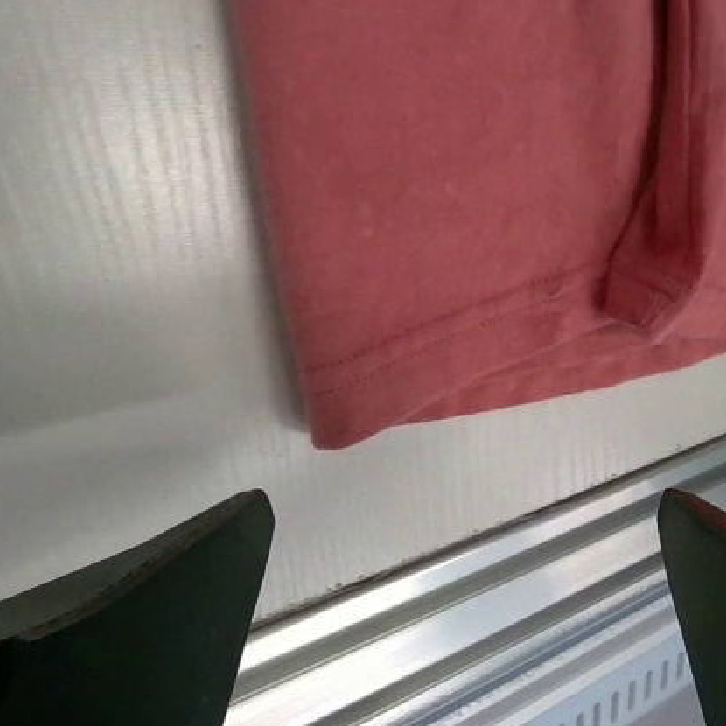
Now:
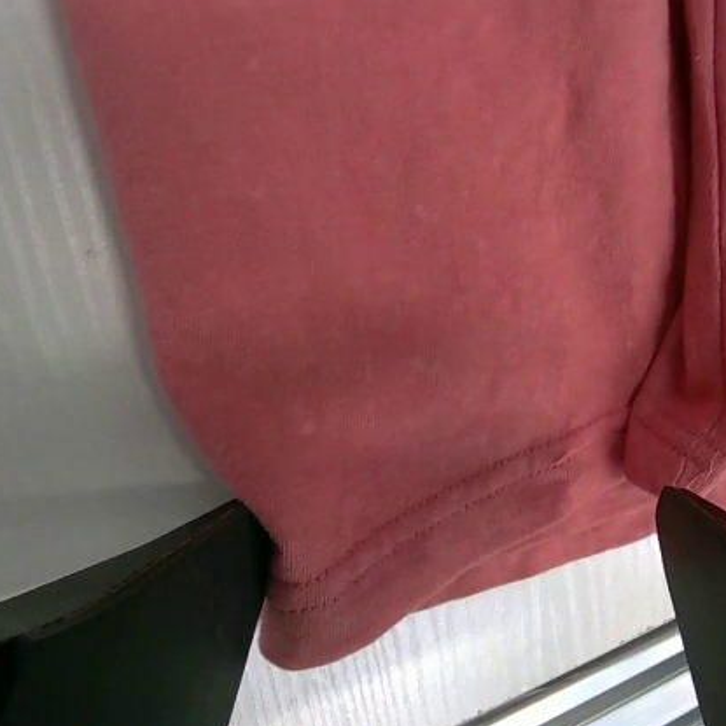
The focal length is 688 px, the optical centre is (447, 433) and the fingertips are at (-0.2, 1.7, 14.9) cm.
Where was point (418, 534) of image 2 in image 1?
[444, 339]
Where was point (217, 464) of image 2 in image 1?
[290, 251]
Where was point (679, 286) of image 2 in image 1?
[653, 153]
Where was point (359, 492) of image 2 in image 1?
[399, 294]
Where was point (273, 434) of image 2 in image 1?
[337, 230]
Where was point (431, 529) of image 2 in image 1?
[454, 336]
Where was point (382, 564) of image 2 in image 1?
[412, 356]
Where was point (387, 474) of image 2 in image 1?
[423, 283]
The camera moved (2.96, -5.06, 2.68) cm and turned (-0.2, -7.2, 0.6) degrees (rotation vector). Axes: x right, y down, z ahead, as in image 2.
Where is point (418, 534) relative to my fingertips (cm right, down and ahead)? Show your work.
Same point in image 1: (444, 339)
Lens distortion: small
Corrected for the turn = (444, 339) rotated by (0.2, 7.2, -0.6) degrees = (530, 335)
Disparity in y = 335 - 534 = -199 px
Pixels from centre = 335 - 433 = -98 px
Depth = (focal length * move down - pixels from centre * move ahead) / disparity = (688 * (-5.06) - (-98) * 2.68) / (-199) = (-3481.28 - (-262.64)) / (-199) = -3218.64 / (-199) = 16.2 cm
Right of the camera = (x - centre x) * depth / focal length = (418 - 447) * 16.2 / 688 = -0.7 cm
Down from the camera = (y - centre y) * depth / focal length = (534 - 433) * 16.2 / 688 = 2.4 cm
From the fingertips = (right, down, depth) - fingertips = (-0.7, 2.4, 16.2) - (-0.2, 1.7, 14.9) = (-0.5, 0.7, 1.3) cm
Between the fingers? maybe
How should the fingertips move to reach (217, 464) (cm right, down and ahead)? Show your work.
Same point in image 1: (290, 251)
Lens distortion: small
Corrected for the turn = (290, 251) rotated by (0.2, 7.2, -0.6) degrees = (377, 253)
Disparity in y = 253 - 464 = -211 px
Pixels from centre = 253 - 433 = -180 px
Depth = (focal length * move down - pixels from centre * move ahead) / disparity = (688 * (-5.06) - (-180) * 2.68) / (-211) = (-3481.28 - (-482.4)) / (-211) = -2998.88 / (-211) = 14.2 cm
Right of the camera = (x - centre x) * depth / focal length = (217 - 447) * 14.2 / 688 = -4.7 cm
Down from the camera = (y - centre y) * depth / focal length = (464 - 433) * 14.2 / 688 = 0.6 cm
From the fingertips = (right, down, depth) - fingertips = (-4.7, 0.6, 14.2) - (-0.2, 1.7, 14.9) = (-4.5, -1.1, -0.7) cm
Between the fingers? maybe
